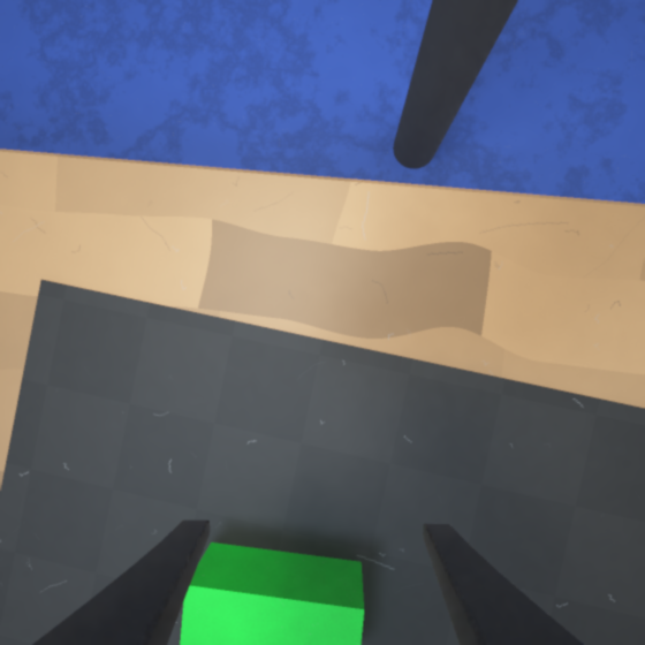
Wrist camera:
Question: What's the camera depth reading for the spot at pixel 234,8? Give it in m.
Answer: around 0.853 m

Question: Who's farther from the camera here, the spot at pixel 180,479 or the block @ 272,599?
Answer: the spot at pixel 180,479

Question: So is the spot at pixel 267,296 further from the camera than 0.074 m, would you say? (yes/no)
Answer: yes

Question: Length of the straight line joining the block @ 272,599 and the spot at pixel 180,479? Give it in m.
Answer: around 0.067 m

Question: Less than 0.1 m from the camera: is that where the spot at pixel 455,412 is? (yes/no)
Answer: no

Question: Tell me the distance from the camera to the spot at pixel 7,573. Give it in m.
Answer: around 0.193 m

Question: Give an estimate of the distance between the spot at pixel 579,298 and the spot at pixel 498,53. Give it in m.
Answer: around 0.883 m

